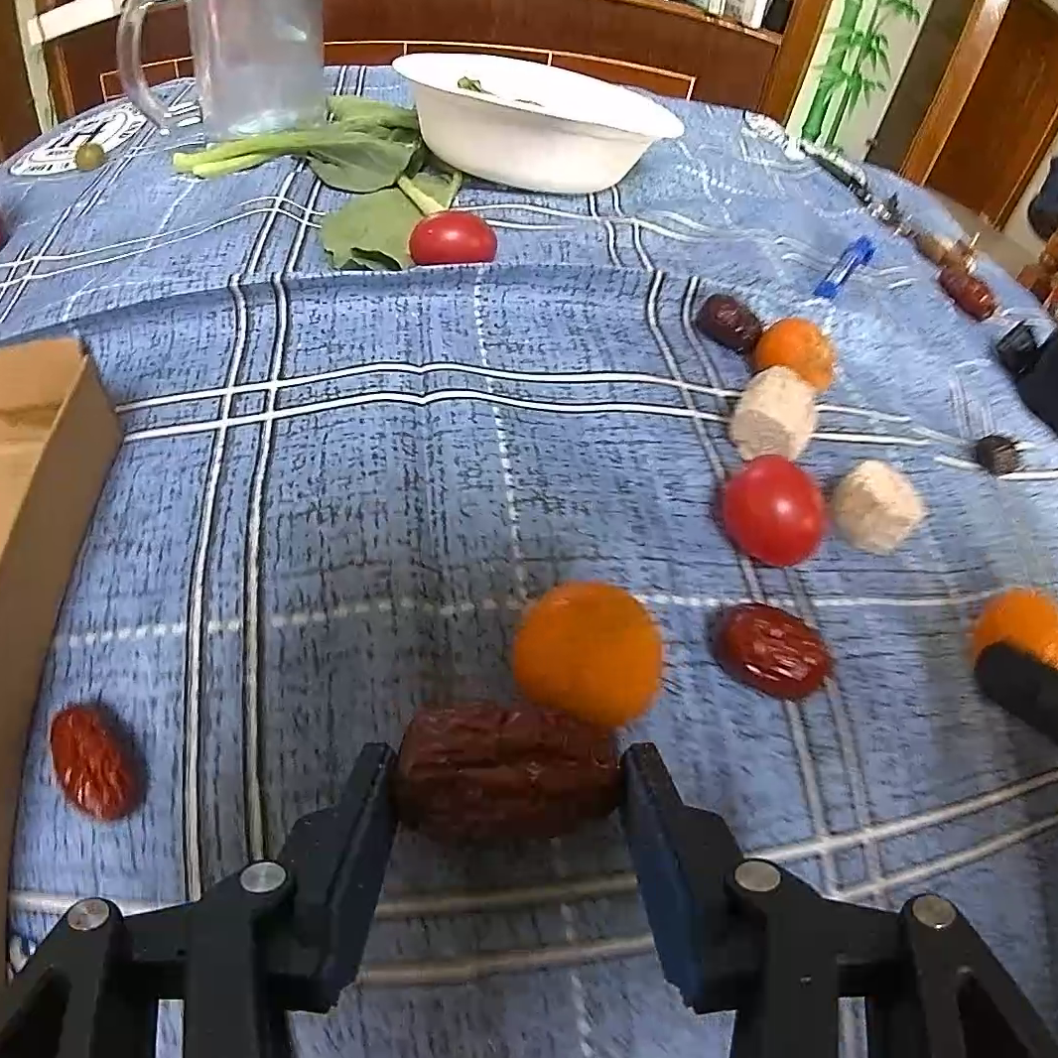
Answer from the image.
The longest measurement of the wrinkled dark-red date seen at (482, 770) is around 41 mm.
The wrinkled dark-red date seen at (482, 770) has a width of 25 mm.
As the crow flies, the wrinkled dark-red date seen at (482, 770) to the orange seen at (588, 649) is 36 mm.
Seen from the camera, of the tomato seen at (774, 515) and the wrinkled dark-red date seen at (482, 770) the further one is the tomato.
